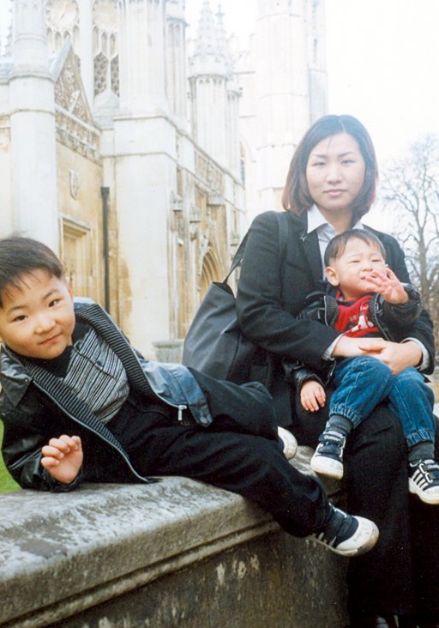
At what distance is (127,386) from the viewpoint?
2088 millimetres

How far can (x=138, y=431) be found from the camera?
6.85ft

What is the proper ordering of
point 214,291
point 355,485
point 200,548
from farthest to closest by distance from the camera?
point 214,291 → point 355,485 → point 200,548

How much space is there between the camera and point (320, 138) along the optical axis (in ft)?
9.87

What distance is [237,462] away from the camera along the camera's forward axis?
2115mm

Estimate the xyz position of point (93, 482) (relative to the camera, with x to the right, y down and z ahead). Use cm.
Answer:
(-28, 38, 205)

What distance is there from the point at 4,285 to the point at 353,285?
1288 mm

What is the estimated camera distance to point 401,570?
8.12 ft

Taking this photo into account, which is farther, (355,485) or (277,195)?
(277,195)

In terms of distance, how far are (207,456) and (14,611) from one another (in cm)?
80

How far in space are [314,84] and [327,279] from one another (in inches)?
28.3

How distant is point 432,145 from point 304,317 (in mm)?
883

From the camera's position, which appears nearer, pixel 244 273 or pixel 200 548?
pixel 200 548

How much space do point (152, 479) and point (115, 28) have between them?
196 centimetres

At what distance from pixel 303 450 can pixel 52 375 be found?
1033 mm

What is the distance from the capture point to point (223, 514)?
6.62 feet

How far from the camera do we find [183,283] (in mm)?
3511

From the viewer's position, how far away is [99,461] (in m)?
2.04

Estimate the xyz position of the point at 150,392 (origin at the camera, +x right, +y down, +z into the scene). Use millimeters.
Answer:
(-159, 181, 2112)

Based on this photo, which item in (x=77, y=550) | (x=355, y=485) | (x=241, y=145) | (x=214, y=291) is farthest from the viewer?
(x=241, y=145)

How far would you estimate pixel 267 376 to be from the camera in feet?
9.45

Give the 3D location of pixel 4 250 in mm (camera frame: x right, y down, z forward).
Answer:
(-450, -132, 1925)

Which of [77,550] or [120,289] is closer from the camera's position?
[77,550]
